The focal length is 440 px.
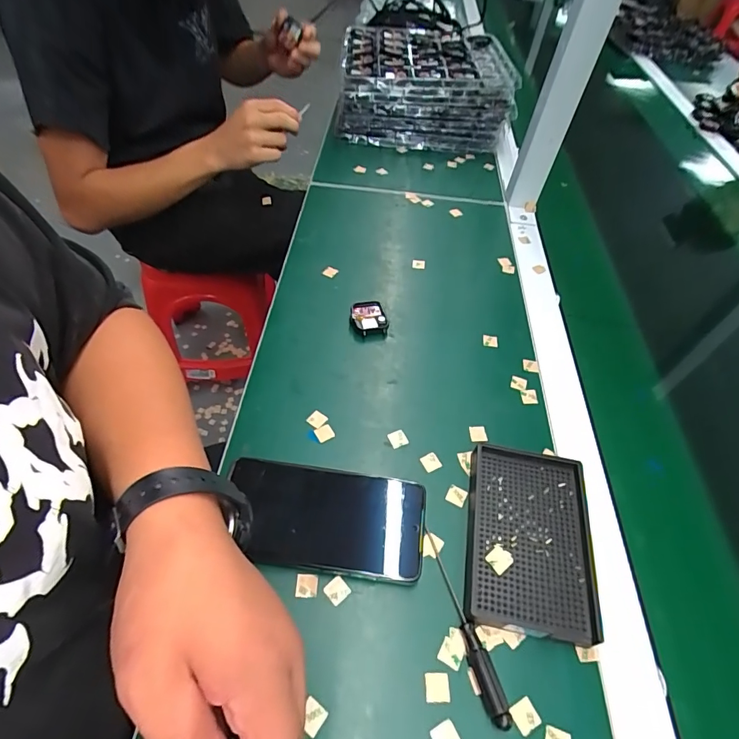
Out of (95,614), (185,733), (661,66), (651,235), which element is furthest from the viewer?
(651,235)

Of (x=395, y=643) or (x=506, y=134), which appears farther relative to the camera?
(x=506, y=134)

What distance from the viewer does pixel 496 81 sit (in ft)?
2.285

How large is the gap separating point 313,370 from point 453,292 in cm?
20.3

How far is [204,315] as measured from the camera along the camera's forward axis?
4.699ft

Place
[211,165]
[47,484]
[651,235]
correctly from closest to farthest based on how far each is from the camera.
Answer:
1. [47,484]
2. [211,165]
3. [651,235]

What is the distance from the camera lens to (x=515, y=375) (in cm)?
45.6

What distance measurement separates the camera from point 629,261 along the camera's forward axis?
1.561 m

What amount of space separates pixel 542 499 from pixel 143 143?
30.06 inches

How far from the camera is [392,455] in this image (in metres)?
0.394

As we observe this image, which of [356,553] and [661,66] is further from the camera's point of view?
[661,66]

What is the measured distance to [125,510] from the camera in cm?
24.3

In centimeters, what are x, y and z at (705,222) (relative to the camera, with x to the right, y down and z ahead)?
(107.7, -47.3, 140.0)

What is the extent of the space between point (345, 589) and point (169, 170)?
0.673 metres

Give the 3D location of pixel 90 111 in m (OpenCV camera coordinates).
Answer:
(-0.404, -0.374, 0.632)

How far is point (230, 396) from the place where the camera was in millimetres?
1267

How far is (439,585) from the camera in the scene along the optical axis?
0.330m

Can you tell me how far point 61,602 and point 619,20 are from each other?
177.9 centimetres

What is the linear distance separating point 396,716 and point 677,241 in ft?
5.545

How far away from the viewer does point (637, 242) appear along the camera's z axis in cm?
150.6

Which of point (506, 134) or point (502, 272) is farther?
point (506, 134)

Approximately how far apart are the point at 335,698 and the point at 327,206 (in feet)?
1.892

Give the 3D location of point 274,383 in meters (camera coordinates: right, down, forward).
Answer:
(-0.095, 0.014, 0.437)
